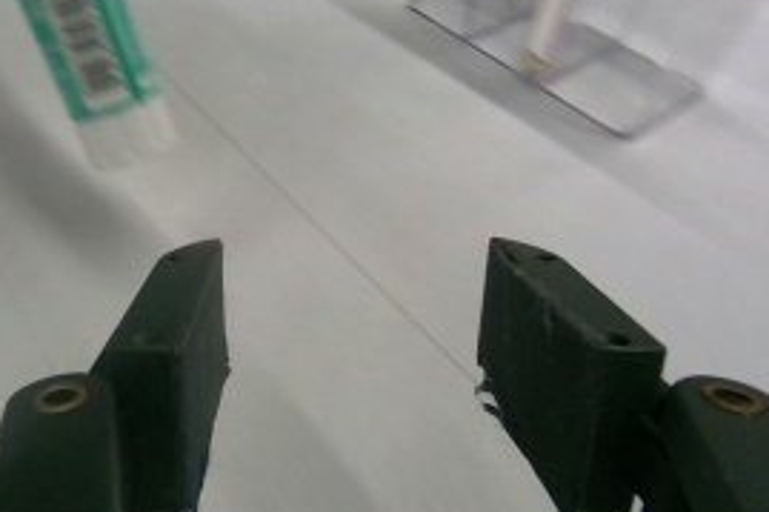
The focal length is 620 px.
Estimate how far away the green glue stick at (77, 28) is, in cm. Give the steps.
Physical size ~ 2.4 cm
Edges: (41, 45), (127, 7)
Size in pixels = sqrt((127 - 41)**2 + (45 - 7)**2) = 94 px
Depth = focal length * physical size / size in pixels = 620 * 2.4 / 94 = 15.8 cm
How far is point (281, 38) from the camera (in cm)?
27.9
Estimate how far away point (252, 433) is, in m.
0.160
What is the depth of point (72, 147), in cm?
23.0
